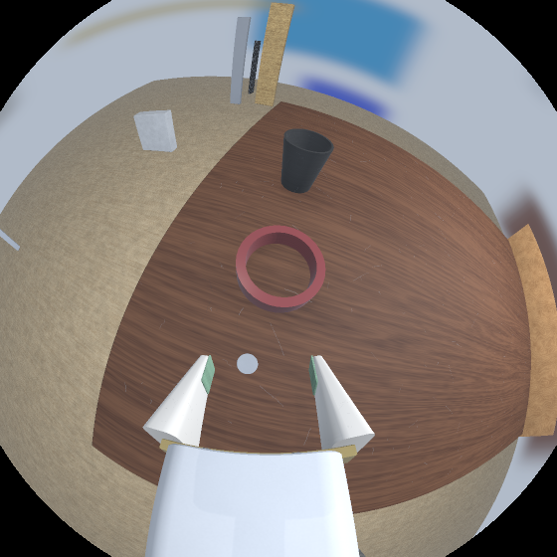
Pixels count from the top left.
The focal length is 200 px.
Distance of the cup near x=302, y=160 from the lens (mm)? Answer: 223 mm
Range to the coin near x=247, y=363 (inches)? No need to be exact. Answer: 7 in
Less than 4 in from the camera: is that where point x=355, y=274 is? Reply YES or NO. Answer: NO
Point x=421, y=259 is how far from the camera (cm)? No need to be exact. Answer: 28 cm
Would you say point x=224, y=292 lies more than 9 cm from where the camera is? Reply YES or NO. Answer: YES
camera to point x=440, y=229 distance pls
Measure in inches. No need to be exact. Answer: 13 in
